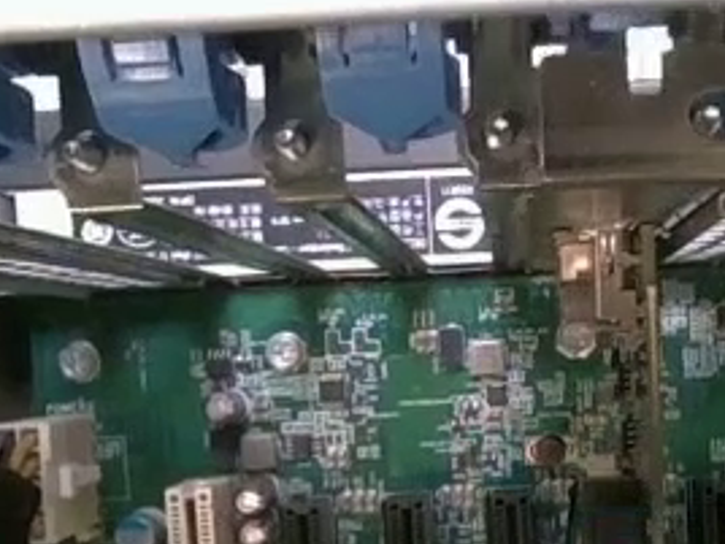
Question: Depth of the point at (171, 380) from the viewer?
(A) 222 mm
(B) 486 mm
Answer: (A)

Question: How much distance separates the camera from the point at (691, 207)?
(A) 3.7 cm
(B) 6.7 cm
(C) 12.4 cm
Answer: (C)

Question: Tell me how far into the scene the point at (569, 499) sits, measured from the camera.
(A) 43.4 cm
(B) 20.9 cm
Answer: (B)

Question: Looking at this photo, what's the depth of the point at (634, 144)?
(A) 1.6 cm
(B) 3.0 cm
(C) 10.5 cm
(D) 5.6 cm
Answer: (C)

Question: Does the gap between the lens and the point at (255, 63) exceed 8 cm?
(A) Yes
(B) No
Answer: (A)

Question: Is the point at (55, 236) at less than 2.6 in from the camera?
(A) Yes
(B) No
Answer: (B)

